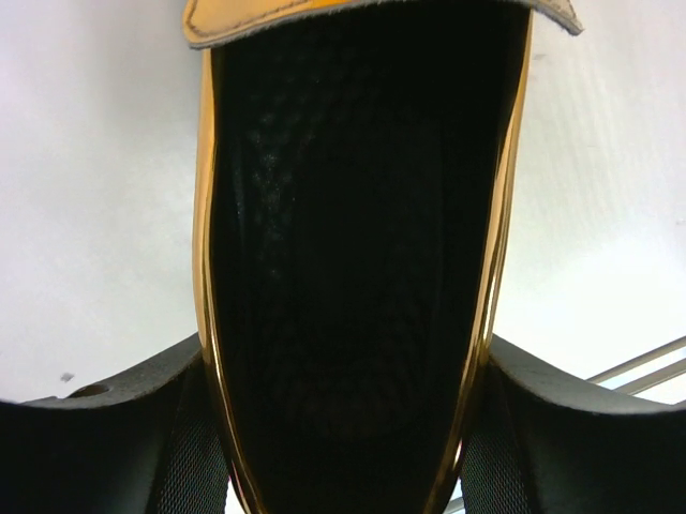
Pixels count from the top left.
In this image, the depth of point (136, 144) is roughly 6.1 inches.
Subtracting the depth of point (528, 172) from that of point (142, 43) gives -1.4 inches.
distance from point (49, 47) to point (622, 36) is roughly 8.3 inches
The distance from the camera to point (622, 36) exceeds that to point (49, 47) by 0.9 inches.
